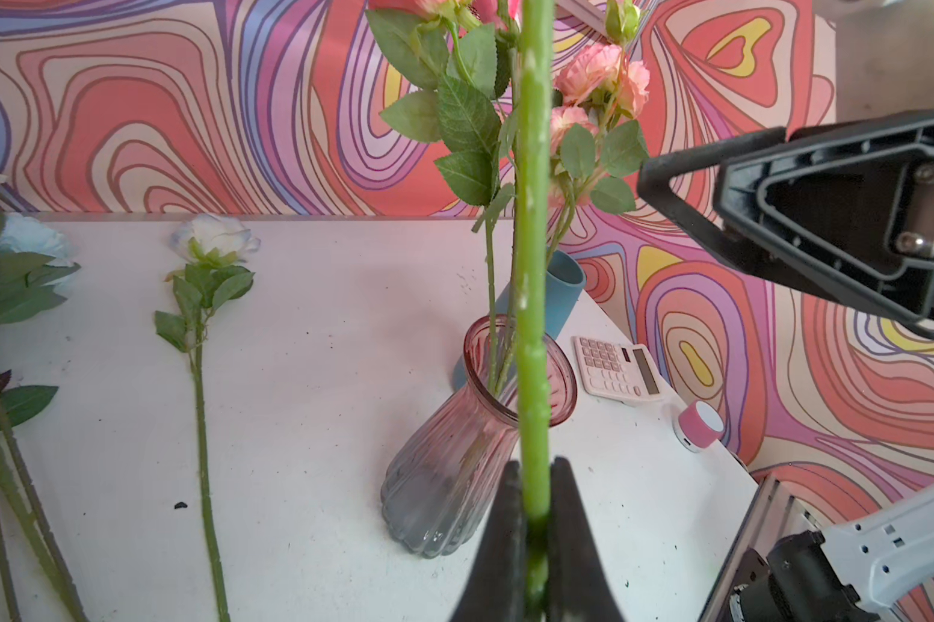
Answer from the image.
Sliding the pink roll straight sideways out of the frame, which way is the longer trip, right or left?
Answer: Left
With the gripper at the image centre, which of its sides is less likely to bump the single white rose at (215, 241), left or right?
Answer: Right
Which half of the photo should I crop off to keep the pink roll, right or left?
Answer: Left
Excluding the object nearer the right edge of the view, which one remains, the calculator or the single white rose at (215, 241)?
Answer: The single white rose
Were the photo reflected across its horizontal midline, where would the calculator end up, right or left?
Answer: Right
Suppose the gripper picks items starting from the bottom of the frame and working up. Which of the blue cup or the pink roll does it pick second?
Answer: The blue cup
